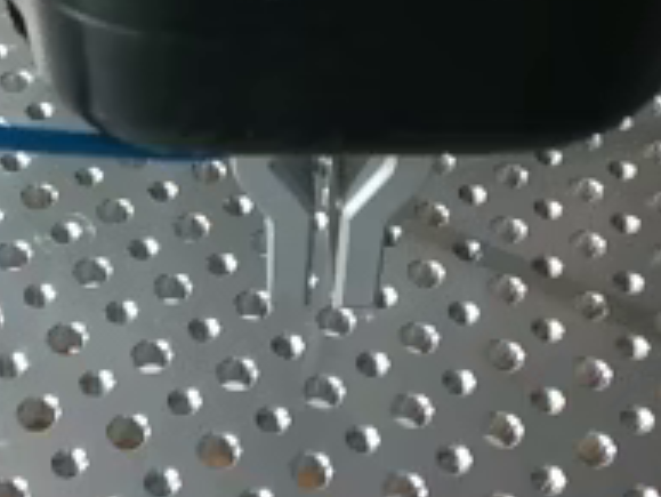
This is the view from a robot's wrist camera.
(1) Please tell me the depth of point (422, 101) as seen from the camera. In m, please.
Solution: 0.088
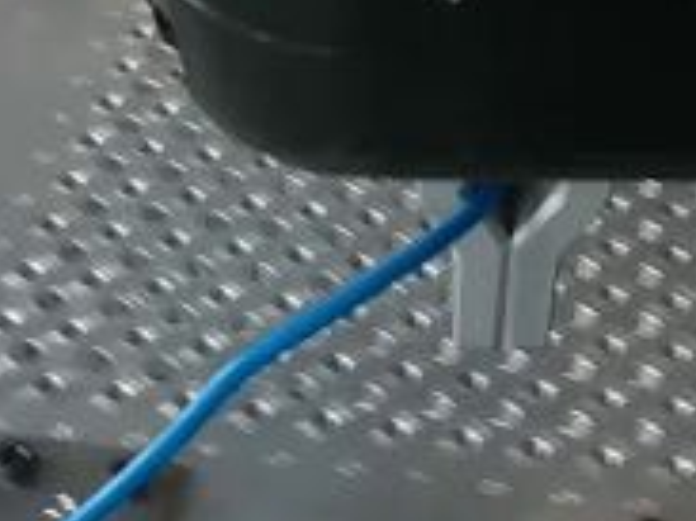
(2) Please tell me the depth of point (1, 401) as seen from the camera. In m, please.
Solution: 0.332
